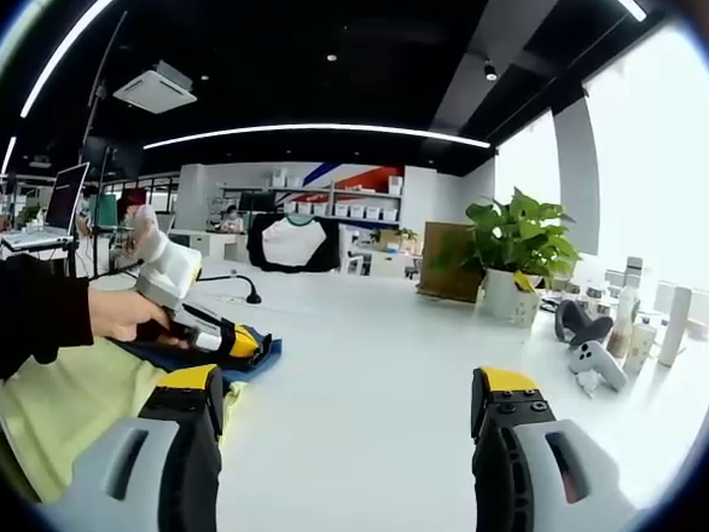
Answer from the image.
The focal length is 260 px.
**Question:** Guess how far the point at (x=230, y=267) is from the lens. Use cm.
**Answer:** ~97.4 cm

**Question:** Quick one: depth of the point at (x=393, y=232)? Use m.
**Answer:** ~3.176 m

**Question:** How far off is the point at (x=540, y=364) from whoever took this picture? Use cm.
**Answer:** ~33.3 cm

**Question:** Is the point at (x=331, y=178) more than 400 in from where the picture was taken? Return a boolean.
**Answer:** False

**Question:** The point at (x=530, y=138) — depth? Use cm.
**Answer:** ~250.2 cm

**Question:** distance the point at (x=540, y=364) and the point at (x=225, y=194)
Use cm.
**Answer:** ~628.3 cm

